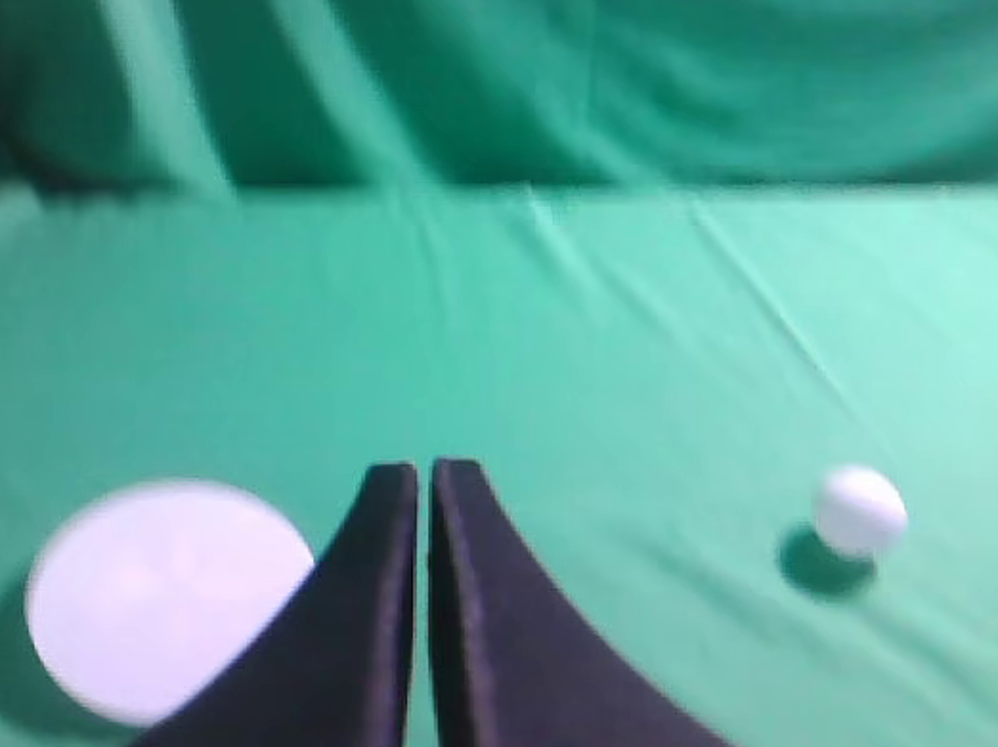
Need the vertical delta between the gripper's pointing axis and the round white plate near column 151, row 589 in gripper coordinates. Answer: Down by 0.19 metres.
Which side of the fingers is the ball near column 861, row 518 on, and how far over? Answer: Right by 0.20 metres.
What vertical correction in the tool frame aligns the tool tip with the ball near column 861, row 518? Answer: Down by 0.18 metres.
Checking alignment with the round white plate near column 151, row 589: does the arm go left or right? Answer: Left.
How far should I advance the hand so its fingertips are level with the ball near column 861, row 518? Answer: 0.26 metres.
